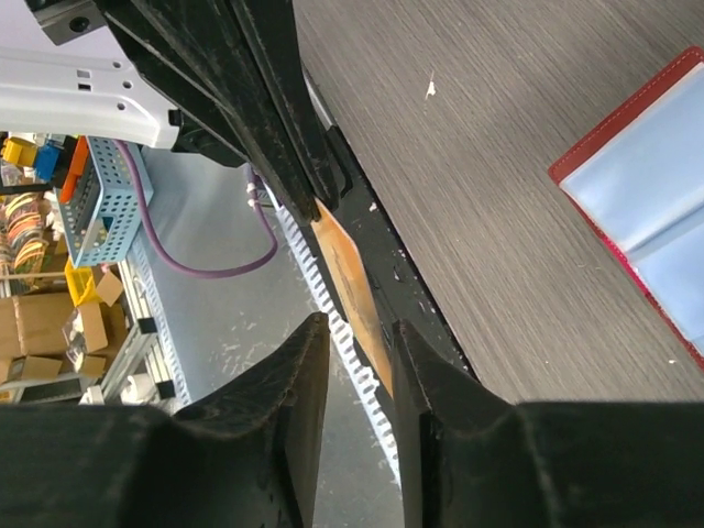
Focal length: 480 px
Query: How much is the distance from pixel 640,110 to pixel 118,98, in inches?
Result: About 14.3in apart.
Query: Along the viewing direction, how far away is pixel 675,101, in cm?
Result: The camera is 24.7cm from pixel 675,101.
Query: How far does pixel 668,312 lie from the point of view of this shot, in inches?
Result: 10.6in or so.
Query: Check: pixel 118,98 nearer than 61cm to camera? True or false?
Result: true
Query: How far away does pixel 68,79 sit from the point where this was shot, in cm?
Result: Estimated at 35.8cm.
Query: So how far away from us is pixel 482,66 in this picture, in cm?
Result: Close to 36.3cm.
